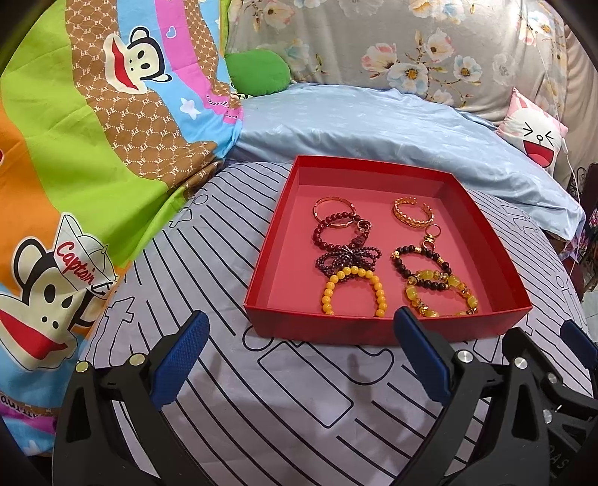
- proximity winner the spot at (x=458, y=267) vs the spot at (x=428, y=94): The spot at (x=458, y=267).
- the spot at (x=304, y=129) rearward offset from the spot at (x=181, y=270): 220 millimeters.
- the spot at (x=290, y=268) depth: 222 millimeters.
